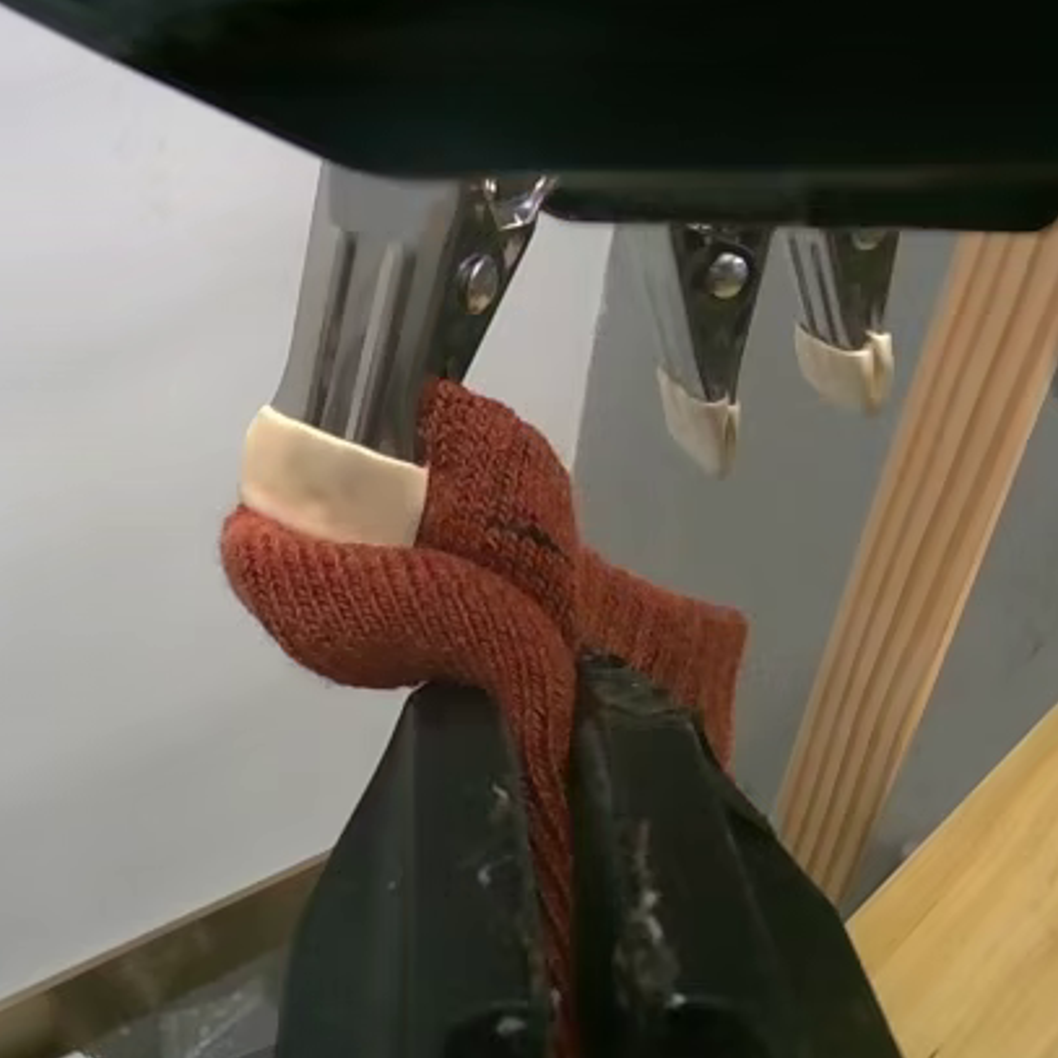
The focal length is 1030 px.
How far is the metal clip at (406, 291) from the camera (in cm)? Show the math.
Actual span ≈ 1.7 cm
Opposite edges: (307, 252), (488, 324)
Apparent span = √((488 − 307)² + (324 − 252)²) = 195 px
Distance = focal length × actual span / apparent span = 1030 × 1.7 / 195 = 9.0 cm
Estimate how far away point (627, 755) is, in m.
0.073
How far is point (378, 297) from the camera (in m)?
0.087
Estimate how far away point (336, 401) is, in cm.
8.9
